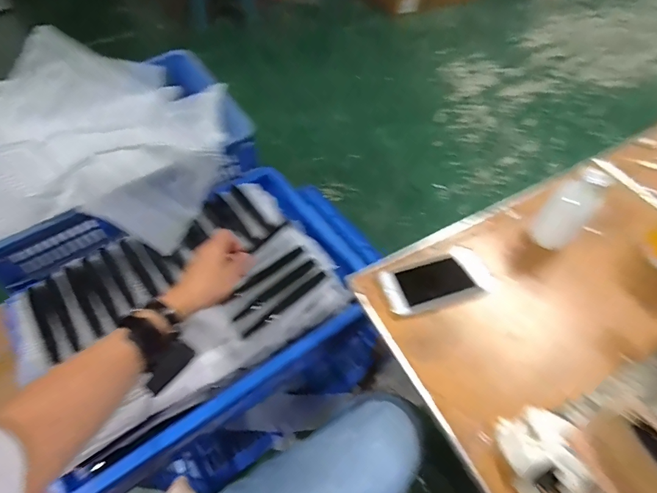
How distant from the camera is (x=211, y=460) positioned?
1.015 m

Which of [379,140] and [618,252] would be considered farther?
[379,140]

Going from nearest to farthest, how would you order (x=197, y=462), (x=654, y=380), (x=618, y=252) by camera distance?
(x=654, y=380)
(x=618, y=252)
(x=197, y=462)

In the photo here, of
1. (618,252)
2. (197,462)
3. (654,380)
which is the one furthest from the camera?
(197,462)

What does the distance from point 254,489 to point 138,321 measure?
26.5 centimetres

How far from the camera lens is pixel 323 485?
1.627 ft

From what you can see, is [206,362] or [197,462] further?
[197,462]

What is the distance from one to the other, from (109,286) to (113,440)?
266mm

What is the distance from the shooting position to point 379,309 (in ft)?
1.979

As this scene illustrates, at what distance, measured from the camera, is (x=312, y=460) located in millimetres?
515

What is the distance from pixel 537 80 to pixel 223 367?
7.138ft

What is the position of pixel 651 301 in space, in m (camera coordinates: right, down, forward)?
(0.498, 0.086, 0.646)

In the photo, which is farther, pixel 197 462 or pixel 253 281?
pixel 197 462

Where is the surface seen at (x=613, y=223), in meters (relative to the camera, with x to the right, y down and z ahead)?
(0.451, -0.036, 0.658)

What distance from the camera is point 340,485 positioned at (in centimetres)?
49.7

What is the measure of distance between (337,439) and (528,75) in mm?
2236

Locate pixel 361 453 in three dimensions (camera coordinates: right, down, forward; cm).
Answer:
(4.2, 26.9, 51.7)

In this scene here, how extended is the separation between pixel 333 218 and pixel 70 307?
1.993ft

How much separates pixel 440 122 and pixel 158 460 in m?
1.682

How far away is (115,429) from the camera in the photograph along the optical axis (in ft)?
1.726

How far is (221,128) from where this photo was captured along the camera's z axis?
1.072 m

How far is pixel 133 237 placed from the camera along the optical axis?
0.749 m

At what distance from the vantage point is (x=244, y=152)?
2.846ft
